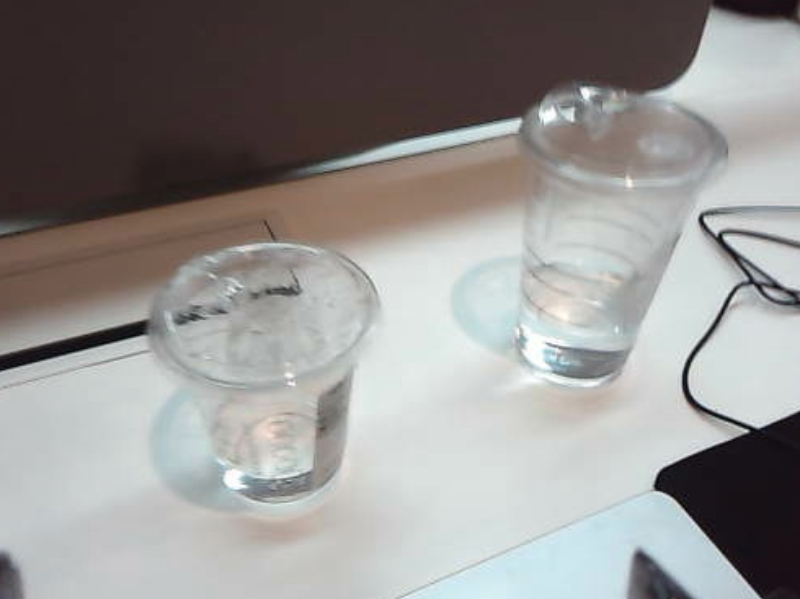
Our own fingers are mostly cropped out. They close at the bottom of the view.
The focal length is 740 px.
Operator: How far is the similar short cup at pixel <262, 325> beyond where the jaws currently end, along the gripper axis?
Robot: 0.190 meters
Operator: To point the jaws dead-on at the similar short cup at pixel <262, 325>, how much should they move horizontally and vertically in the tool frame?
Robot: 0.044 meters to the left; 0.080 meters down
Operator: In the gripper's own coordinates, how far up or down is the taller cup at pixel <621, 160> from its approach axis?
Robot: 0.034 meters down
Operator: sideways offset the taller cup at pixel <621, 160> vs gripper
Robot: 0.111 meters to the right
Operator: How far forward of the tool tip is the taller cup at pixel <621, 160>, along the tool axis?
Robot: 0.257 meters
